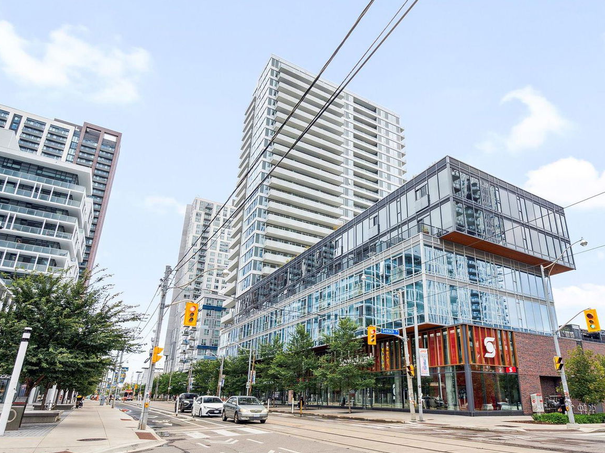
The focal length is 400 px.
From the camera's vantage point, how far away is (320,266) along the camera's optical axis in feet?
179

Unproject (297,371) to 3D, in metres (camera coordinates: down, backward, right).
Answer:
(15.86, -44.12, -0.31)

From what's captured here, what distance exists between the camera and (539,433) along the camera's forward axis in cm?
1821

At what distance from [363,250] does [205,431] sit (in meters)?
28.9

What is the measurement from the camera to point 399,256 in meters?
38.6

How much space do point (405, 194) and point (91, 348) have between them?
3197 cm

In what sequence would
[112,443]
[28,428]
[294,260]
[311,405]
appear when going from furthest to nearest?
1. [294,260]
2. [311,405]
3. [28,428]
4. [112,443]

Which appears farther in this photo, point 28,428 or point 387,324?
point 387,324

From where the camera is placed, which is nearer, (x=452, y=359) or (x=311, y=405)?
(x=452, y=359)

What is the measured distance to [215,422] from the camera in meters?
27.2

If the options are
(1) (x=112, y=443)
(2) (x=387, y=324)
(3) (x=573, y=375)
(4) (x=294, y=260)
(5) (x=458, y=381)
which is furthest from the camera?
(4) (x=294, y=260)

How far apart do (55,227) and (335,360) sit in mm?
65070

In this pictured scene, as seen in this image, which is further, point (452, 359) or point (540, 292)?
point (540, 292)

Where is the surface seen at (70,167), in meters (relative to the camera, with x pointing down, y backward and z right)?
(-11.34, -84.20, -44.37)

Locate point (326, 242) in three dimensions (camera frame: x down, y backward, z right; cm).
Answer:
(221, -5532, 349)

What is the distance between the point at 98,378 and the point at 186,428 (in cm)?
2478

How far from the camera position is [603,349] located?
4169 cm

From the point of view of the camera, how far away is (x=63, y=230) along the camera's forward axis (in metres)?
81.8

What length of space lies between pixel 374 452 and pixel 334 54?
1123cm

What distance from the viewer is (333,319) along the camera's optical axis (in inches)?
1880

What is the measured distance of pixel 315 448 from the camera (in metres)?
13.1

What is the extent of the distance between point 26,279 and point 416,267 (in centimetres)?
2809

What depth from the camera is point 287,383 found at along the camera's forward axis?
44431 mm
